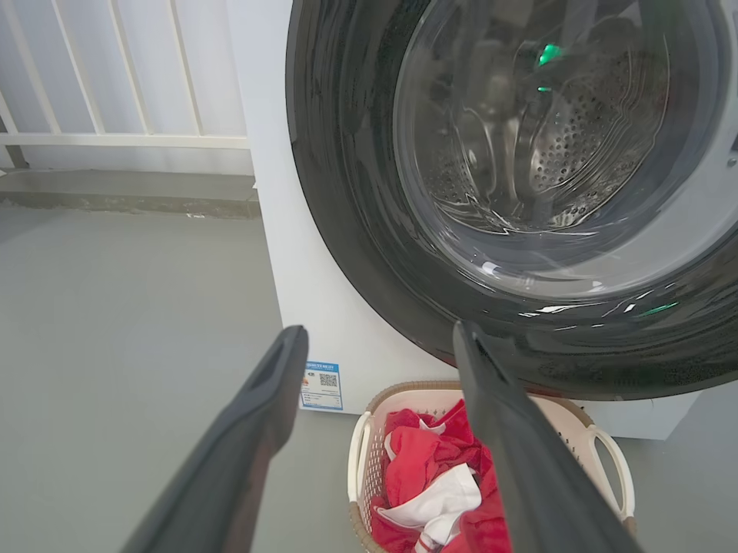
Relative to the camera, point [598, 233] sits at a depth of 40 cm.
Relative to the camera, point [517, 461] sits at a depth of 7 cm.
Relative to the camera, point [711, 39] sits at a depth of 28 cm.
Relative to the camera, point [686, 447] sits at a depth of 55 cm.
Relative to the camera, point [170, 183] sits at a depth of 130 cm.
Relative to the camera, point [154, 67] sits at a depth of 108 cm.
